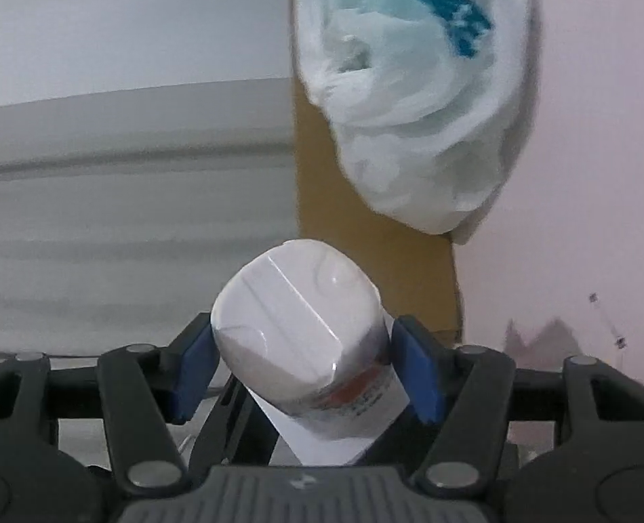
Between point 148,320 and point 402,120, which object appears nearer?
point 402,120

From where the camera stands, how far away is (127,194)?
6.049 ft

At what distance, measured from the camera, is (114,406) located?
0.07 m

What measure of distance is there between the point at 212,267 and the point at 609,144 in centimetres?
165.4

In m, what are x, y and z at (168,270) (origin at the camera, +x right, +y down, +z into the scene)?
(-0.536, 0.037, 1.728)

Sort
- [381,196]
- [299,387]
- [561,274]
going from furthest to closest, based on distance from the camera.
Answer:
[381,196], [561,274], [299,387]

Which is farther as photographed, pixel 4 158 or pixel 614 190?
pixel 4 158

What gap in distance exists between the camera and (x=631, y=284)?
157mm

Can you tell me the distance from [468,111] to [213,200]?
171.0 centimetres

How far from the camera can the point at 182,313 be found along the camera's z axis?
167.0 centimetres

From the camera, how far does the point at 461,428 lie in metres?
0.07

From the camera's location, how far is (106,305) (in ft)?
5.43

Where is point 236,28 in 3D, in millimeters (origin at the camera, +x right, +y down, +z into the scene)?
(-337, -927, 1856)

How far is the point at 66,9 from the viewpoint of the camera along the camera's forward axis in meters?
1.87

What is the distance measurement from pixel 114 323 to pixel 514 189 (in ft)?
5.30

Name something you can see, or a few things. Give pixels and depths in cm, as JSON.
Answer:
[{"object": "container", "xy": [297, 337], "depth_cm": 11.9}, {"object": "white plastic bag", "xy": [419, 65], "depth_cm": 21.1}, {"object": "cardboard box", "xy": [373, 244], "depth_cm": 37.5}]

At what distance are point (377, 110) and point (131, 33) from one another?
1961mm

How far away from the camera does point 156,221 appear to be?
1.81 meters
